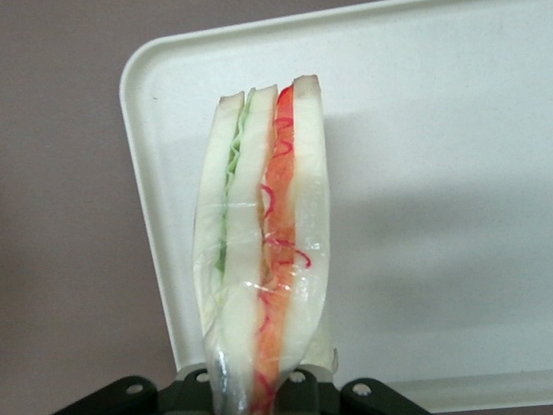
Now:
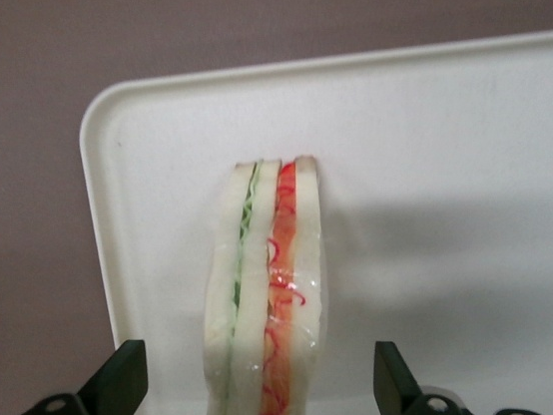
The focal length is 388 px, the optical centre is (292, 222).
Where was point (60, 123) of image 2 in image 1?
[98, 80]
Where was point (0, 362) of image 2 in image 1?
[53, 308]
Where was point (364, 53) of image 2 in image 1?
[380, 1]
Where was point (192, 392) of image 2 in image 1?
hidden
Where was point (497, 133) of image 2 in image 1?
[504, 71]
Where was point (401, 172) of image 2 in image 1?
[417, 112]
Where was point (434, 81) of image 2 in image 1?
[445, 25]
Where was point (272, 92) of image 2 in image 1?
[295, 42]
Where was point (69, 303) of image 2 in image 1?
[113, 250]
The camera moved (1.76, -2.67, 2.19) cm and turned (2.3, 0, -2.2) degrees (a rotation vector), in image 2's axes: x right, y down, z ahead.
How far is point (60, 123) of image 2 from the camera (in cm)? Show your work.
Match in image 1: (98, 80)
Lens distortion: small
Corrected for the turn = (98, 80) rotated by (-2.3, 0, 2.2) degrees = (106, 90)
Parallax in x = 106 - 60 = 46 px
Pixels from centre = 106 - 292 = -186 px
Depth = (focal length * move right - pixels from centre * move ahead) / parallax = (388 * 1.76 - (-186) * 2.19) / 46 = (682.88 - (-407.34)) / 46 = 1090.22 / 46 = 23.7 cm
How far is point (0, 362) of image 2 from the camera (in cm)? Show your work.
Match in image 1: (53, 308)
Lens distortion: small
Corrected for the turn = (53, 308) rotated by (-2.3, 0, 2.2) degrees = (47, 315)
Parallax in x = 47 - 0 = 47 px
Pixels from centre = 47 - 292 = -245 px
Depth = (focal length * move right - pixels from centre * move ahead) / parallax = (388 * 1.76 - (-245) * 2.19) / 47 = (682.88 - (-536.55)) / 47 = 1219.43 / 47 = 25.9 cm
